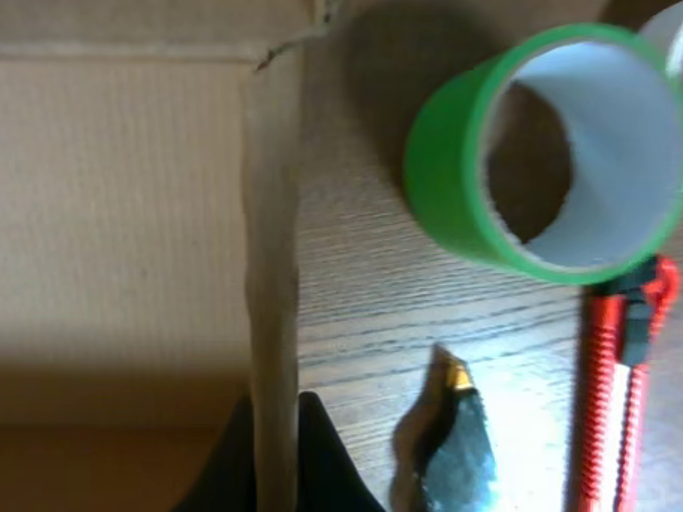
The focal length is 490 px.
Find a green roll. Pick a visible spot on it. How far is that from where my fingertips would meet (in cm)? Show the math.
Where the fingertips would meet: pixel (280, 416), depth ≈ 9.5 cm
Green roll: pixel (589, 66), depth ≈ 17.9 cm
Ahead = object depth - fingertip depth = 17.9 - 9.5 = 8.4 cm
Right of the fingertips ≈ 11.4 cm
Down from the fingertips ≈ -10.0 cm
Distance = sqrt(ahead^2 + right^2 + down^2) = sqrt(8.4^2 + 11.4^2 + (-10.0)^2) = 17.3 cm
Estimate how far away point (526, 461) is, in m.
0.231
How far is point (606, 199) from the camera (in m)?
0.199
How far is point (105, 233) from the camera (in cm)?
15.3
